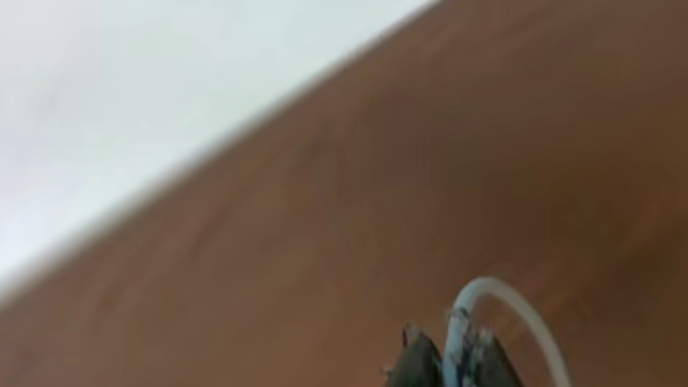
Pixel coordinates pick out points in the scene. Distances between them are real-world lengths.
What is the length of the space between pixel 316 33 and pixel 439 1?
130 millimetres

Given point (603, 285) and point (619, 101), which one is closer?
point (603, 285)

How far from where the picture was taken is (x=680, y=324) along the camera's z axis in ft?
1.369

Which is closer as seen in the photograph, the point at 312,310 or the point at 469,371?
the point at 469,371

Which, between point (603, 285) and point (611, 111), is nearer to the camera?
point (603, 285)

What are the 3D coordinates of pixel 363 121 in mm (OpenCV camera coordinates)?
(20, -67, 625)

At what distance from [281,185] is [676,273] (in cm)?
34.9

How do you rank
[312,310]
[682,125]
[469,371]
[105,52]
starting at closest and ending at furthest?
[469,371], [682,125], [312,310], [105,52]

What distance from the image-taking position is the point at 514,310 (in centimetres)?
47.3

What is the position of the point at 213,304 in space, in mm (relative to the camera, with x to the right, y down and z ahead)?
(-107, 93, 592)

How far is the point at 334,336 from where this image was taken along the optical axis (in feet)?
1.724

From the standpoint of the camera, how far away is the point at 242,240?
2.014 feet

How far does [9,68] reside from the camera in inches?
22.64

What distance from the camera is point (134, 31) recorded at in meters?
0.588

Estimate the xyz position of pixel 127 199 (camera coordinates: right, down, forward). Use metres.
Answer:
(-0.212, 0.005, 0.703)

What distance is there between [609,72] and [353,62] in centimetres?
25.4

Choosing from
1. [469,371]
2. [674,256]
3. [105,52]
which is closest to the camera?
[469,371]

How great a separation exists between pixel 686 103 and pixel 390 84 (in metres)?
0.269

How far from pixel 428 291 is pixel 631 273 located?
0.151m

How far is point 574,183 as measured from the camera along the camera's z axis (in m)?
0.500

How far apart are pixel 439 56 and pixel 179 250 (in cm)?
30.2

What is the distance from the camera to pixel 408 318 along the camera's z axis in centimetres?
50.6

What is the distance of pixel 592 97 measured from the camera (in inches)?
20.91
